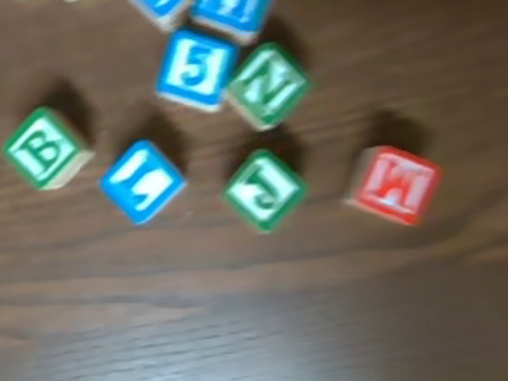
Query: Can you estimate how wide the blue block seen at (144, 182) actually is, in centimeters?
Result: 3.3 centimeters
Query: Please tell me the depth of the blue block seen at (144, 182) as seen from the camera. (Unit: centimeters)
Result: 27.0 centimeters
